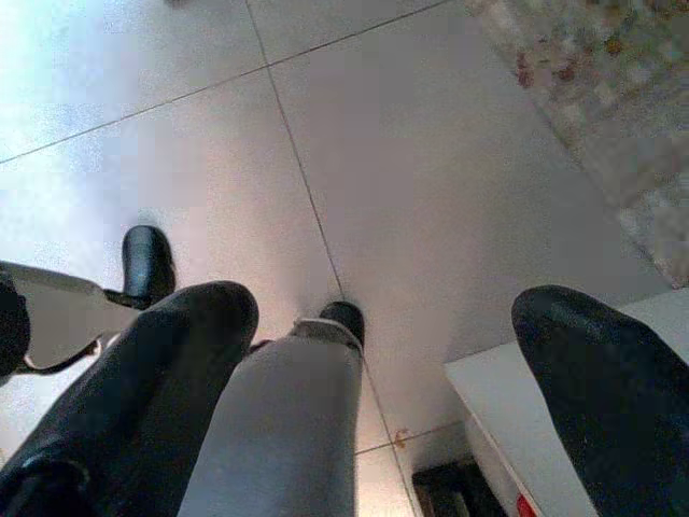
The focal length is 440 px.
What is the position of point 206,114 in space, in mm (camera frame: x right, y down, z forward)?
(-197, -198, 616)

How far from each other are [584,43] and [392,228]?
35.9cm

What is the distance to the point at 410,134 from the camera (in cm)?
60.3

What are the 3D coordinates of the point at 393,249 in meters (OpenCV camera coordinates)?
(0.067, -0.007, 0.605)

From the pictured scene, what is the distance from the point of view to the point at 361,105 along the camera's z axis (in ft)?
1.98

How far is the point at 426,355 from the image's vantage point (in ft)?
1.99

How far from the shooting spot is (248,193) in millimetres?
613

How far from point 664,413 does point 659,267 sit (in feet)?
2.14

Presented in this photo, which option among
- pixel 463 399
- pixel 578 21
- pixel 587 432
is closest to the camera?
pixel 587 432

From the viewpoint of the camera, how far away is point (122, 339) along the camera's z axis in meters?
0.07

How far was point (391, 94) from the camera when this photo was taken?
603 millimetres

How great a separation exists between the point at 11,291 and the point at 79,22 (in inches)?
19.66

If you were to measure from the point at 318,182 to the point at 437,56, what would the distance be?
0.24 metres

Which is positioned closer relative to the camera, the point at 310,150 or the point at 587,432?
the point at 587,432

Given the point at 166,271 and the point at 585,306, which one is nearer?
the point at 585,306

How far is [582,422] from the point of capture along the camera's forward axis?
7.7cm

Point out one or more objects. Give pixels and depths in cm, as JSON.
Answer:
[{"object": "patterned rug", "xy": [603, 65], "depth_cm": 58.4}]

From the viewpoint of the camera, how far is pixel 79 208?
0.63 m
